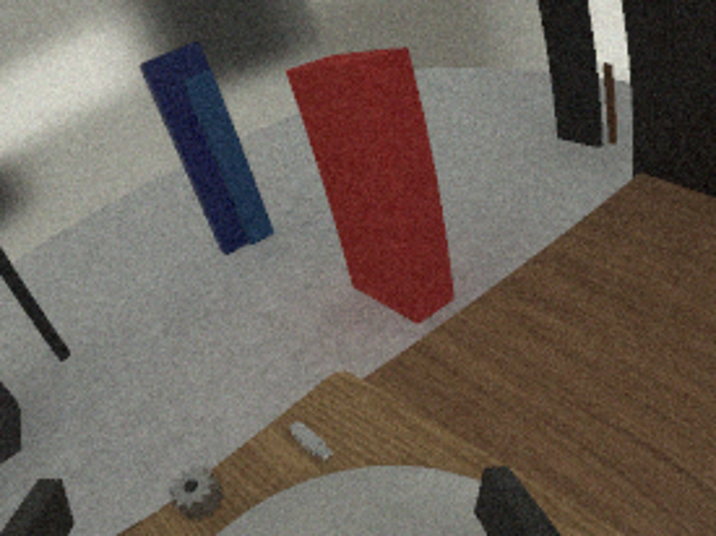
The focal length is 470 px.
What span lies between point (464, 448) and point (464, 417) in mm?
29

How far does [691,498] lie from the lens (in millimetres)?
232

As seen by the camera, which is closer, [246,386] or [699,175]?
[699,175]

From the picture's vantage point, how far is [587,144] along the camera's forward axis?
2.550 metres

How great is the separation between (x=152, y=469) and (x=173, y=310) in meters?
0.884

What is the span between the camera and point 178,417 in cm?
134.6

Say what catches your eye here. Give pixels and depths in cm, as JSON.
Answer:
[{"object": "plug", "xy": [311, 441], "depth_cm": 33.0}, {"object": "gear", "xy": [199, 500], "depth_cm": 28.5}]

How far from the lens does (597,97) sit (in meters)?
2.341

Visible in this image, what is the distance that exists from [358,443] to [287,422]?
0.066 meters

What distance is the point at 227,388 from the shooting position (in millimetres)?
1419

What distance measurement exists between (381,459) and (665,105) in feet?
1.958

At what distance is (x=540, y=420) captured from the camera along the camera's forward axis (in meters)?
0.317

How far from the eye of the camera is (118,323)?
77.14 inches

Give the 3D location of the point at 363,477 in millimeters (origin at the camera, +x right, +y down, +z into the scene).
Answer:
(7, 136, 289)

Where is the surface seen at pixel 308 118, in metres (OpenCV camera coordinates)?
(-0.136, -0.461, 1.402)

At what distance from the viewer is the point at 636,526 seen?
0.751 feet
